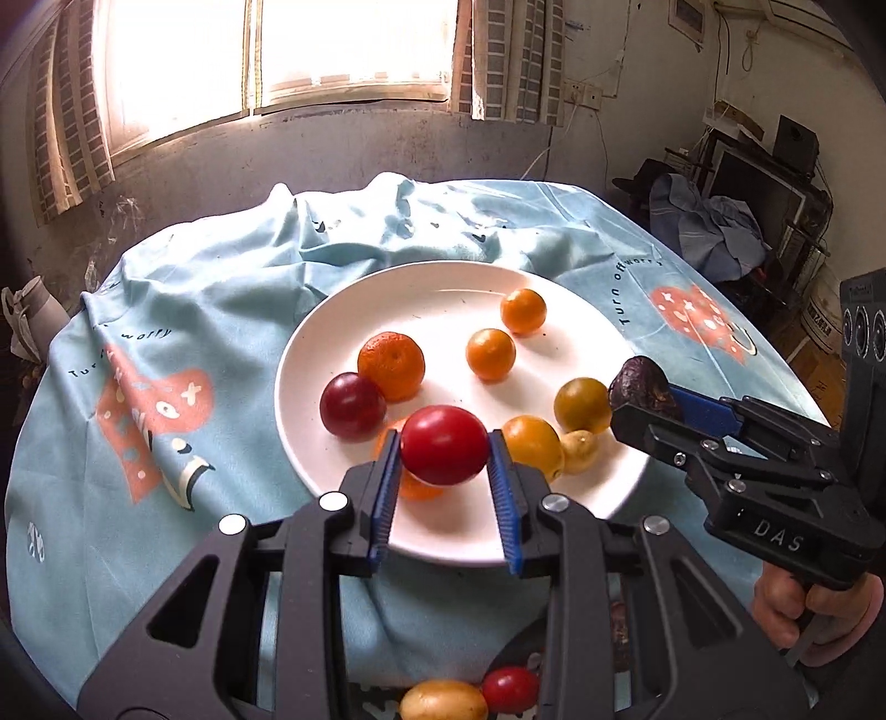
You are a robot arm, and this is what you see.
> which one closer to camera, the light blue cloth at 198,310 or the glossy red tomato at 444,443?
That would be the glossy red tomato.
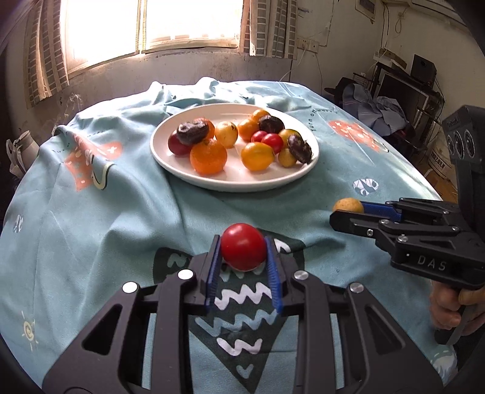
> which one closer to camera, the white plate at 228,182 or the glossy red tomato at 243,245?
That would be the glossy red tomato.
